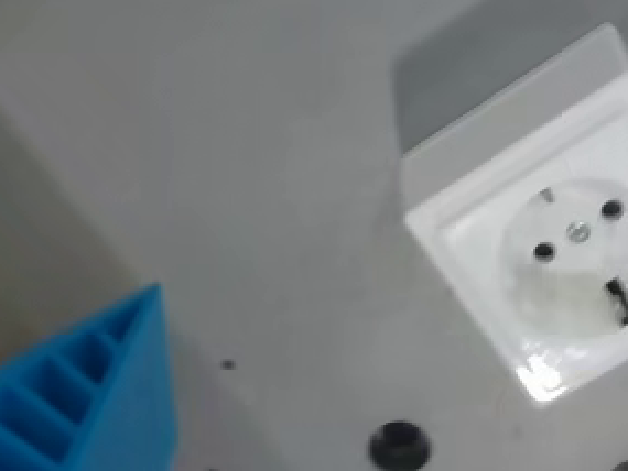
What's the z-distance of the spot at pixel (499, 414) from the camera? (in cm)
38 centimeters

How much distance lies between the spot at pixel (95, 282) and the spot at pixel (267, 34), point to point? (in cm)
9 centimeters

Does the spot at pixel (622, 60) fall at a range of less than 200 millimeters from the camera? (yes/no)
no

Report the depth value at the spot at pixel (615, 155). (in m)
0.30 meters

